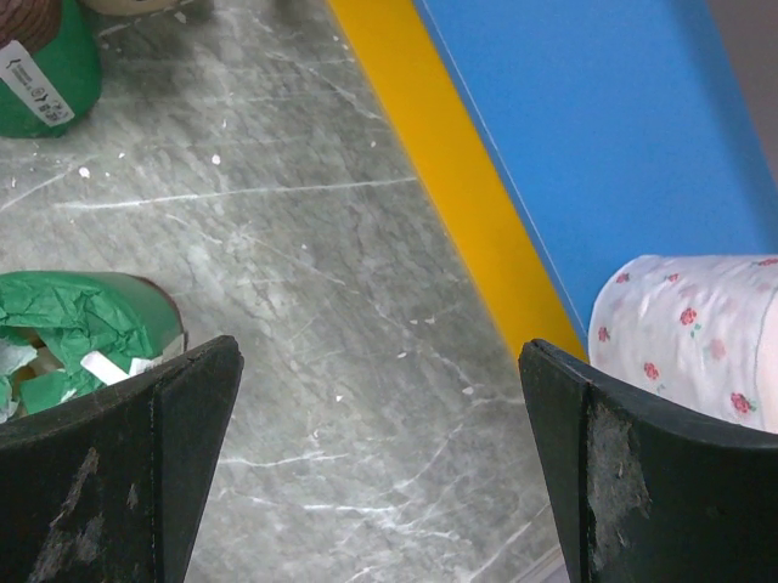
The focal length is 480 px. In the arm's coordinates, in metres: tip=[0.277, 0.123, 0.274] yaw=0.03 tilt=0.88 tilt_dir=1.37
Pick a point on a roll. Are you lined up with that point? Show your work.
Roll: pixel (685, 327)
Going straight down, the gripper lands at: (310, 297)
Offset right in the picture ≈ 0.171 m
Offset up in the picture ≈ -0.006 m
Picture right, in the arm's axes = (cos(yaw), sin(yaw)) = (cos(0.03), sin(0.03)) = (1.000, 0.030)
Picture up, in the arm's axes = (-sin(yaw), cos(yaw)) = (-0.030, 1.000)
Move = offset right * picture right + offset up * picture up = 0.171 * (1.000, 0.030) + (-0.006) * (-0.030, 1.000) = (0.171, -0.001) m
Goal = tip + move = (0.277, 0.123) + (0.171, -0.001) = (0.448, 0.122) m
Distance to move = sqrt(0.171^2 + (-0.001)^2) = 0.171 m
Lined up (within 0.02 m)? 0.171 >= 0.02, so no
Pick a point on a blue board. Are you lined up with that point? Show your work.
Blue board: pixel (605, 103)
Going straight down, the gripper lands at: (310, 297)
Offset right in the picture ≈ 0.178 m
Offset up in the picture ≈ 0.133 m
Picture right, in the arm's axes = (cos(yaw), sin(yaw)) = (cos(0.03), sin(0.03)) = (1.000, 0.030)
Picture up, in the arm's axes = (-sin(yaw), cos(yaw)) = (-0.030, 1.000)
Move = offset right * picture right + offset up * picture up = 0.178 * (1.000, 0.030) + 0.133 * (-0.030, 1.000) = (0.174, 0.138) m
Goal = tip + move = (0.277, 0.123) + (0.174, 0.138) = (0.451, 0.261) m
Distance to move = sqrt(0.174^2 + 0.138^2) = 0.222 m
Lined up (within 0.02 m)? 0.222 >= 0.02, so no
